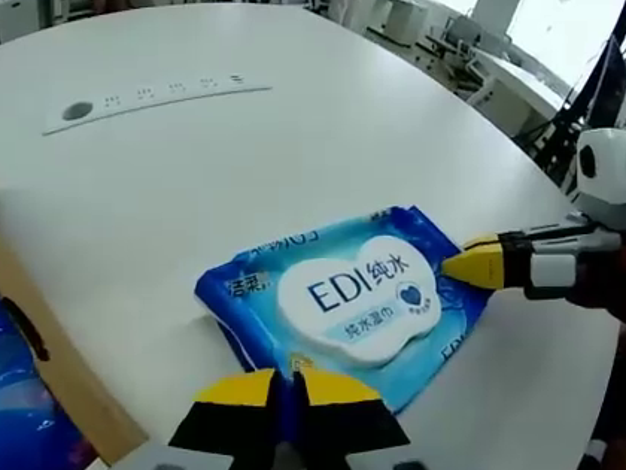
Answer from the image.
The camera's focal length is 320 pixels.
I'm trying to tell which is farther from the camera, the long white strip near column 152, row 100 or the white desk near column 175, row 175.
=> long white strip
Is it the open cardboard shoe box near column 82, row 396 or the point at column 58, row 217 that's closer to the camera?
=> open cardboard shoe box near column 82, row 396
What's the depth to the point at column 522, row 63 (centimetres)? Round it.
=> 308
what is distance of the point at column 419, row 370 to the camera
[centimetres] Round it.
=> 15
